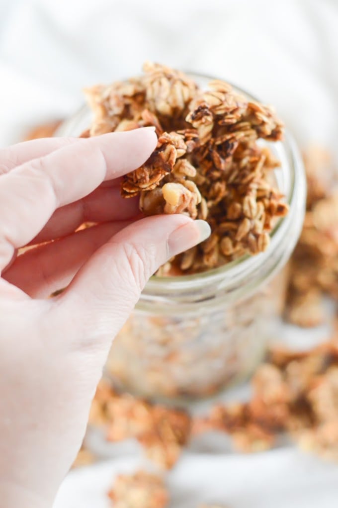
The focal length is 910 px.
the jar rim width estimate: 8.6 centimetres
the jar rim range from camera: 30.7 centimetres
